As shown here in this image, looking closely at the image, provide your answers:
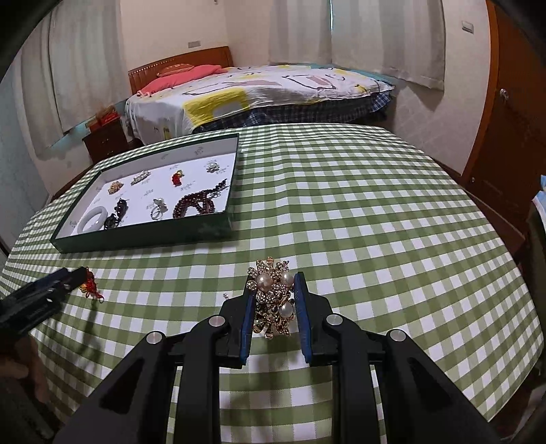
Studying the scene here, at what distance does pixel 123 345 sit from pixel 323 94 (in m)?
1.03

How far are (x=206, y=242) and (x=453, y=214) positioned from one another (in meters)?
0.33

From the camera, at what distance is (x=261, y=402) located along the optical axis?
0.353 feet

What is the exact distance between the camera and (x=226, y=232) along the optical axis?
0.21 m

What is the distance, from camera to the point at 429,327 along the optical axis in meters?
0.13

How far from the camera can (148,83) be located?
5.353 ft

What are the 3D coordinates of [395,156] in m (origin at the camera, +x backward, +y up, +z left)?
(-0.330, 0.135, -0.224)

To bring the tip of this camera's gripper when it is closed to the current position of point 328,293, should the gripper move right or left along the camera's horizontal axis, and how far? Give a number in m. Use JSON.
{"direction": "right", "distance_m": 0.042}

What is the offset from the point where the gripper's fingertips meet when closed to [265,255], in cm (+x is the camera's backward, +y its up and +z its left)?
(-6.8, 1.1, 1.1)

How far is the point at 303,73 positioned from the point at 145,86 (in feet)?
5.75

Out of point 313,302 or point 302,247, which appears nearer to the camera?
point 313,302

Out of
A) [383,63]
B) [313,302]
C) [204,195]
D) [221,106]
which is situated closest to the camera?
[313,302]

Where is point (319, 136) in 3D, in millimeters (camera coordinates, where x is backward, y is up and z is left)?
(-400, 192, -91)

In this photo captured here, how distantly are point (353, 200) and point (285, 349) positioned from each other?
0.19 meters

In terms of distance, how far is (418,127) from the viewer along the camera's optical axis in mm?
1142

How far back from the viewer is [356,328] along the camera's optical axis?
6.8 cm

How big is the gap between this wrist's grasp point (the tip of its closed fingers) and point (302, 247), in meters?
0.08

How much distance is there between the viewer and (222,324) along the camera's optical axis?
0.07 metres

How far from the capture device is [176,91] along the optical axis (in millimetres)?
916

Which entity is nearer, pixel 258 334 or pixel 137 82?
pixel 258 334

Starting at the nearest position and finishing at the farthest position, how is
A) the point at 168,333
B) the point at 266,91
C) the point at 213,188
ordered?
the point at 168,333 → the point at 213,188 → the point at 266,91

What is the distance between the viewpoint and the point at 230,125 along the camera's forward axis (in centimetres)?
59.9

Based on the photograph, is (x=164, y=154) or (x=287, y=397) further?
(x=164, y=154)

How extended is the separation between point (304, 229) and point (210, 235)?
0.320ft

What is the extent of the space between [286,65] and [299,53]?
0.20m

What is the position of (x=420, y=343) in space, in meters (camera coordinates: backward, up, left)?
(-0.121, -0.093, -0.117)

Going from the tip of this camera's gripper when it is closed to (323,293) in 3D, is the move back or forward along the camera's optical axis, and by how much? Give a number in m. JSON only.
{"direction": "forward", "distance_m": 0.036}
